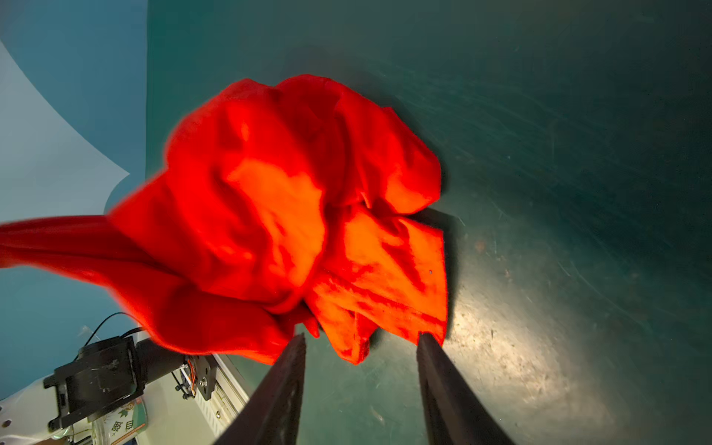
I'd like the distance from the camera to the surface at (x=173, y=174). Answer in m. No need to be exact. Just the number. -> 0.15
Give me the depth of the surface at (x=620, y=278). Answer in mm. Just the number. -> 119
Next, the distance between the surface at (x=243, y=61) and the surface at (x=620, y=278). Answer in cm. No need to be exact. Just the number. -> 37
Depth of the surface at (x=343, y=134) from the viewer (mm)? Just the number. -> 155
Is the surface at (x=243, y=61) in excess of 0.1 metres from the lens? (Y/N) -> Y
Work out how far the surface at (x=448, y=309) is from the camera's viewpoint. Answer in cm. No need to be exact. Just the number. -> 17
